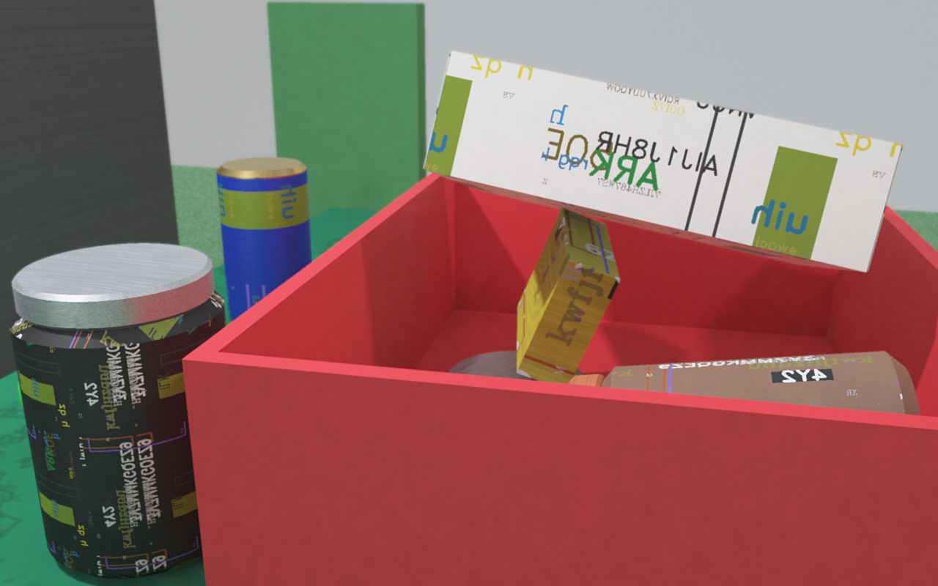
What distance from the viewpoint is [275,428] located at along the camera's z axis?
30.9cm

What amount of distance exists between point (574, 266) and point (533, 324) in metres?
0.045

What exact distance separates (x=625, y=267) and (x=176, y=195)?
4.555 meters

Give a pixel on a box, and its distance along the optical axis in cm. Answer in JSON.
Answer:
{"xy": [565, 298], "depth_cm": 45.7}

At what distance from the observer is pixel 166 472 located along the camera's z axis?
0.368 meters

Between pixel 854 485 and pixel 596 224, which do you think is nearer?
pixel 854 485

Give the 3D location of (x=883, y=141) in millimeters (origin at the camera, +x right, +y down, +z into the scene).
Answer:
(185, -68, 394)

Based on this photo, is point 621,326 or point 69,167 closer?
point 621,326

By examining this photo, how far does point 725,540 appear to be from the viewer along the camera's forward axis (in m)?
0.286

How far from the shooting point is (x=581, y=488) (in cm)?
29.1

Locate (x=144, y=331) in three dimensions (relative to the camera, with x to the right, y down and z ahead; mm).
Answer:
(-129, 15, 350)

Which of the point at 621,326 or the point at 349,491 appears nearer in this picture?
the point at 349,491

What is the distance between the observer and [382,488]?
1.008 ft

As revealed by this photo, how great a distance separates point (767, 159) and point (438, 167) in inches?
6.06

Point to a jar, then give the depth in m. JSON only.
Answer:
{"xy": [113, 401], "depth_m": 0.350}

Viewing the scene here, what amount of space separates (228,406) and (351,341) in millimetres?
152

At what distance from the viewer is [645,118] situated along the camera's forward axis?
1.351 feet

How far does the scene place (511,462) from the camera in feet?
0.963

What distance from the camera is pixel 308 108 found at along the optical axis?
253.5cm
